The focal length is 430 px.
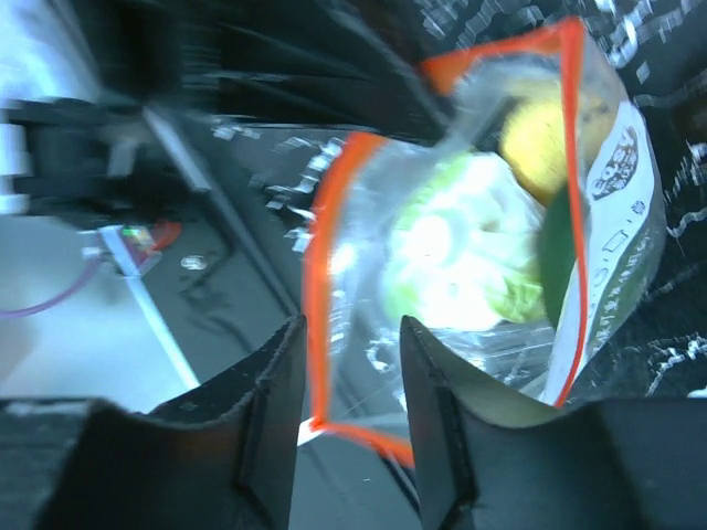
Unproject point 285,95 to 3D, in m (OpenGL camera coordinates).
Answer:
(-0.022, 0.053, -0.131)

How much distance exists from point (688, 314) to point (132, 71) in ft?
1.138

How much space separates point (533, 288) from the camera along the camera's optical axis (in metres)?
0.253

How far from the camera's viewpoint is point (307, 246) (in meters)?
0.386

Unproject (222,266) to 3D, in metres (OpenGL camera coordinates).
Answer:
(-0.128, 0.003, -0.409)

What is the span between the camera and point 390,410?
361mm

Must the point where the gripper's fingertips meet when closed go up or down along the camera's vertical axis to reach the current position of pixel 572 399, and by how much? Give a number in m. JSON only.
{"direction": "down", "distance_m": 0.075}

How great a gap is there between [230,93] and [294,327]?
0.071 meters

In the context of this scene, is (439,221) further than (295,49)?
Yes

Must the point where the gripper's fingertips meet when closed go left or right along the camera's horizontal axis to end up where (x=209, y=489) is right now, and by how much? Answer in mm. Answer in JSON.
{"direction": "left", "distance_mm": 18}

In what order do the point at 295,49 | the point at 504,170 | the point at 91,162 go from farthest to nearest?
the point at 91,162 → the point at 504,170 → the point at 295,49

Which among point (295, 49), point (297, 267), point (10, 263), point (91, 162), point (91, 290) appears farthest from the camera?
point (10, 263)

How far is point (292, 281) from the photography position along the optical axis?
1.279ft

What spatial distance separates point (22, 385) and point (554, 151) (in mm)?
603

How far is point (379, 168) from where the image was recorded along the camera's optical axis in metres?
0.177

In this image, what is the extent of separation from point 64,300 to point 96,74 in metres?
0.471

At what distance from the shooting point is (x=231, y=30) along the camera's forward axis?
10.9cm

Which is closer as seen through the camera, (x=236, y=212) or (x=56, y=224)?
(x=236, y=212)

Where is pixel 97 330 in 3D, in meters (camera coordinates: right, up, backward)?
(-0.282, -0.066, -0.464)

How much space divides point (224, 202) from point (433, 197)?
8.83 inches

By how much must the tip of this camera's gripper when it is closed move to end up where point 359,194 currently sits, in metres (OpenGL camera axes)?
(0.003, 0.052, -0.040)

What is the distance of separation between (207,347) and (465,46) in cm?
34.8

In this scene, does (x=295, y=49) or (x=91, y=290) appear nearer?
(x=295, y=49)

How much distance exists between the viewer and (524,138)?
0.266 metres

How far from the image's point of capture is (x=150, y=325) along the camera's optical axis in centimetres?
44.0

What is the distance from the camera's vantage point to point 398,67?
11.4 centimetres

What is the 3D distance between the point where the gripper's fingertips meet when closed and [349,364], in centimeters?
23.3
